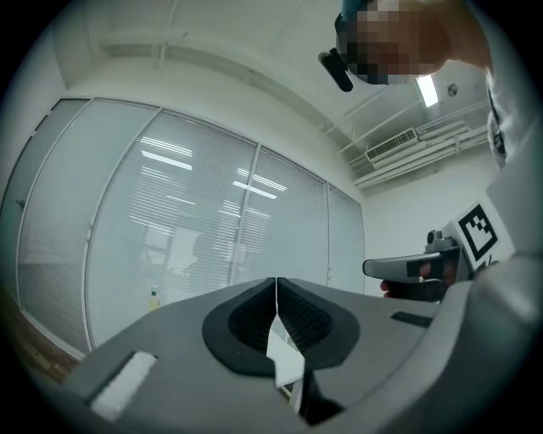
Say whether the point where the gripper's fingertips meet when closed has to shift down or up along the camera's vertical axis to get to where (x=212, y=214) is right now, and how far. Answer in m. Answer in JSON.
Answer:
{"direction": "up", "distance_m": 0.065}

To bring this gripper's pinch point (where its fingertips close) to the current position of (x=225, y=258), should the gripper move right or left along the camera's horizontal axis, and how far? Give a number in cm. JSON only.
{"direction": "left", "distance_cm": 34.9}

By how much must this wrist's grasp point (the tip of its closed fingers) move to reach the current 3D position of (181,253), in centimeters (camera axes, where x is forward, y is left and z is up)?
(61.7, 61.3, -18.9)

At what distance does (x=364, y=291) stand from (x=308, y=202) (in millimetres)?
1795

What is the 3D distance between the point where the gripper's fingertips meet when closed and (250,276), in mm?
935

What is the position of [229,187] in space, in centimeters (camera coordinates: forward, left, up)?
(99.9, 35.0, 23.5)

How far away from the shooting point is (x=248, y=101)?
1.30 meters

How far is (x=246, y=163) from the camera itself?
44.33 inches

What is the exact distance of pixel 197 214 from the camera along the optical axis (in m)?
0.84

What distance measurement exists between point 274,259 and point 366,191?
2.47m

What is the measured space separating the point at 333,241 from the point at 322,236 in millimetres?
196

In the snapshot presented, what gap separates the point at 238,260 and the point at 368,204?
100.63 inches

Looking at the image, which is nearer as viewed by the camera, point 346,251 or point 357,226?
point 346,251

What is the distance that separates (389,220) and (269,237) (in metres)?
2.15

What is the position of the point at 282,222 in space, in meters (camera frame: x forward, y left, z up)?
(1.184, -0.097, -0.056)

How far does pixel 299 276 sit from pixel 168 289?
1070 mm

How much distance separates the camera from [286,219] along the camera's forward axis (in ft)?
3.96

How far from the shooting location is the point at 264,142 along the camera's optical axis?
1267mm

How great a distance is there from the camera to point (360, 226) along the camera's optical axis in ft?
6.40

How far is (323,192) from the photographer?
1.60 m

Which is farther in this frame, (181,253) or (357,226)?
(357,226)

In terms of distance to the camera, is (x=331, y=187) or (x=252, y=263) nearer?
(x=252, y=263)

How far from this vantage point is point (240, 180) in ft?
3.48

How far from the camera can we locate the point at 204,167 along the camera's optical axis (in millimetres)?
924

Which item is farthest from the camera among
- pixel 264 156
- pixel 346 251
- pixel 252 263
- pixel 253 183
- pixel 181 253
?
pixel 346 251

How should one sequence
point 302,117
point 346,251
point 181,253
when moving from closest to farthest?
point 181,253, point 346,251, point 302,117

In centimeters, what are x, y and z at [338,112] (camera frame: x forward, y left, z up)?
(152.1, -100.9, 161.1)
